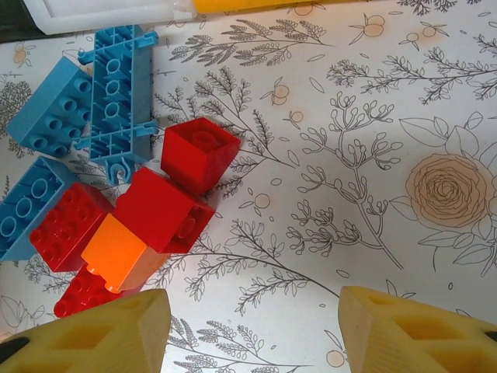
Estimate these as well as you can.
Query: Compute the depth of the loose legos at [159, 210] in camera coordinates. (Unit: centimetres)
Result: ~15.8 centimetres.
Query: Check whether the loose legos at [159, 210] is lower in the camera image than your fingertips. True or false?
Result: False.
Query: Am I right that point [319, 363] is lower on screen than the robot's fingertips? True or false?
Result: True.
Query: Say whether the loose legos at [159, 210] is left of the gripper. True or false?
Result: True.
